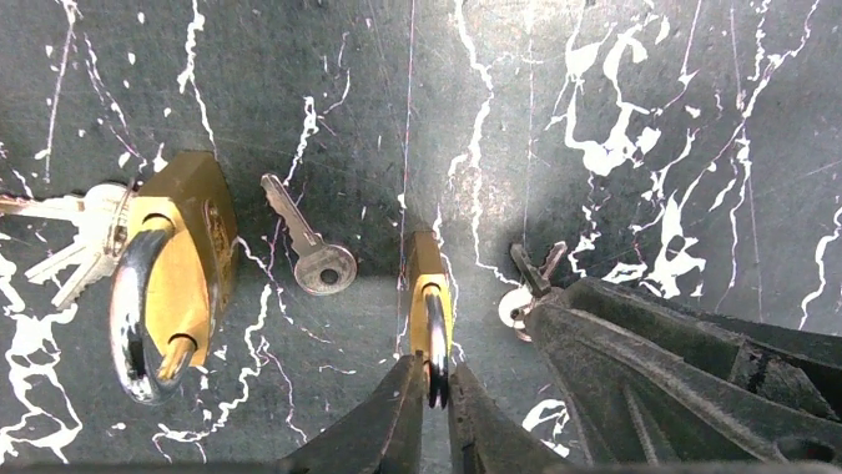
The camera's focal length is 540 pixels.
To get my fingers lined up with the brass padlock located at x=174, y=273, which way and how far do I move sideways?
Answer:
About 6.3 cm left.
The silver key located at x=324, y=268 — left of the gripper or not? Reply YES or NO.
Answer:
YES.
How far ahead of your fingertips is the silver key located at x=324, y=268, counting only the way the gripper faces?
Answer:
That'd be 4.0 cm.
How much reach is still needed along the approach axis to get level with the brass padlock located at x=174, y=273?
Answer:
Roughly 0.7 cm.
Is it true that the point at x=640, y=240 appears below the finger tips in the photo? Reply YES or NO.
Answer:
NO.
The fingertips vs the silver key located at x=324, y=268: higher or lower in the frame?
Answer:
The fingertips are lower in the frame.
